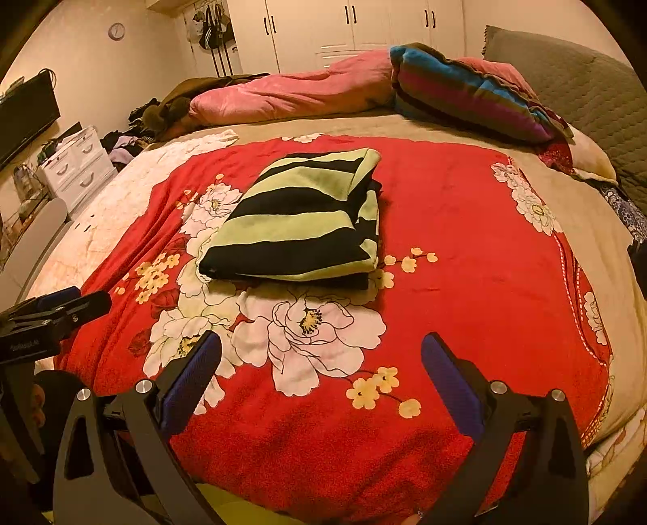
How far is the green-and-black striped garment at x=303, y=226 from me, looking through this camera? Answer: 10.8 in.
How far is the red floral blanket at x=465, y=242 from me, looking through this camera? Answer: 11.5 in.
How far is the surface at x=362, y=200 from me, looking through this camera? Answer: 12.0 in.
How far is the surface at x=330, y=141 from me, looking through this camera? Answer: 20.6 in.
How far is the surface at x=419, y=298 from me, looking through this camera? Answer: 9.7 in.
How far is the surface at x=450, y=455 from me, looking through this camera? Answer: 5.2 in.
